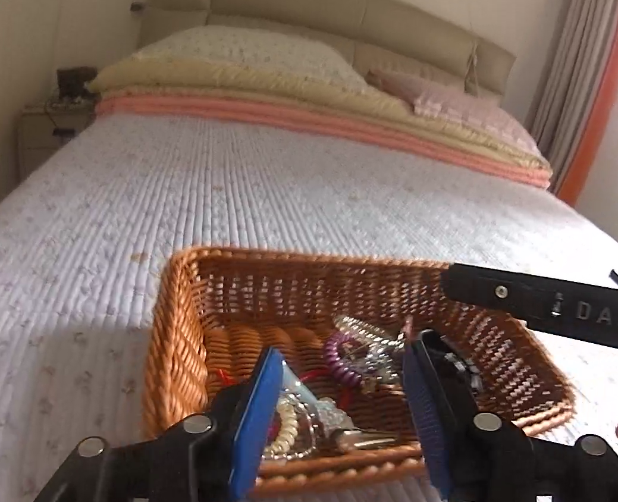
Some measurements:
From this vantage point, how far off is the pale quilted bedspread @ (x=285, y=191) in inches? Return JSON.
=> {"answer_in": 22.9}
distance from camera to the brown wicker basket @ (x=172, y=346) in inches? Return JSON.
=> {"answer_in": 7.3}
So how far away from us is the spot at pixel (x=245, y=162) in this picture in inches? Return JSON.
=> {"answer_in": 26.4}
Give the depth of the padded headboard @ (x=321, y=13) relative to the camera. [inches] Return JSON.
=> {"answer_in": 53.3}
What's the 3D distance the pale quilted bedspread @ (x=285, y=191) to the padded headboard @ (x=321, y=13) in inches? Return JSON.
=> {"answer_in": 47.9}
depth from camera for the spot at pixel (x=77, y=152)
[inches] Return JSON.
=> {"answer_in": 22.4}
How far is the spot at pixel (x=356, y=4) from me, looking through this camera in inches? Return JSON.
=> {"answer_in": 53.5}
